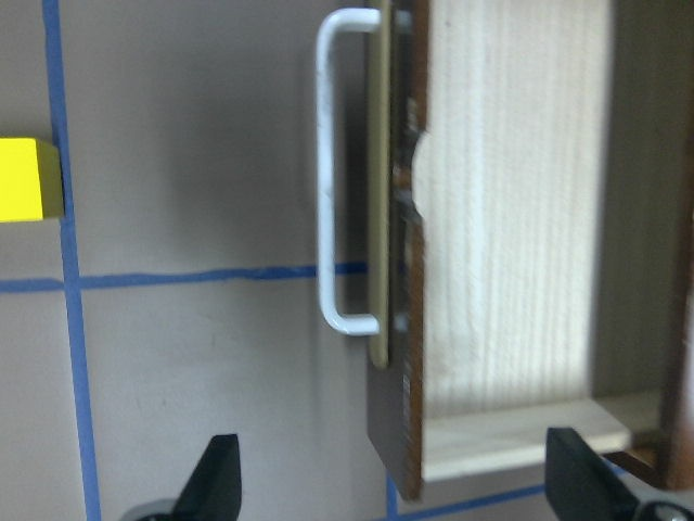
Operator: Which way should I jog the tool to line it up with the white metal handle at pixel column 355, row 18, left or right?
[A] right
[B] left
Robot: [B] left
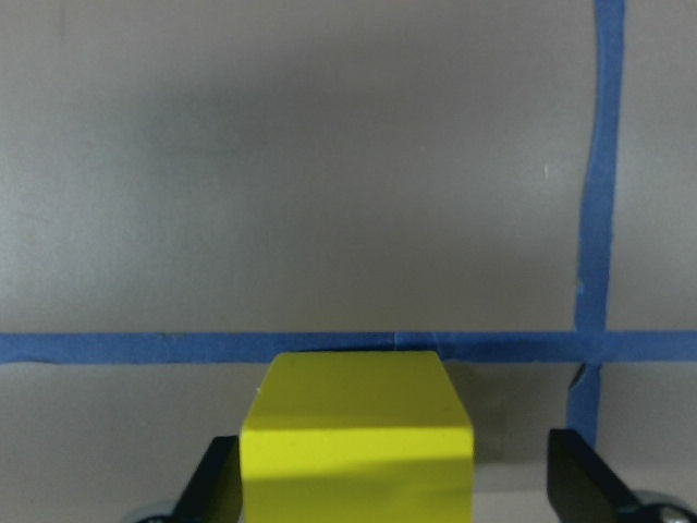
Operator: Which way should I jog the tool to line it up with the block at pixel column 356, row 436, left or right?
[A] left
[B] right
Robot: [A] left
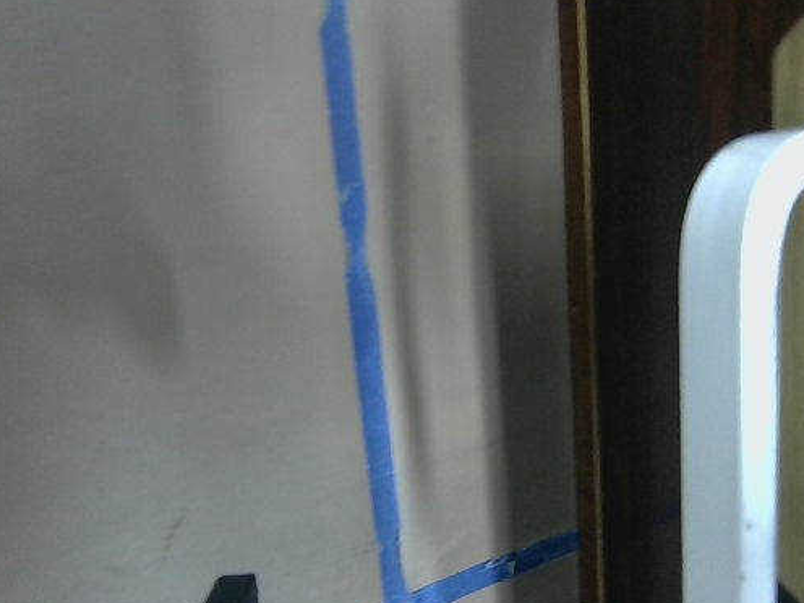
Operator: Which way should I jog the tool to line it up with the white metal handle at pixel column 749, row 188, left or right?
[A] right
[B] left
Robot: [A] right
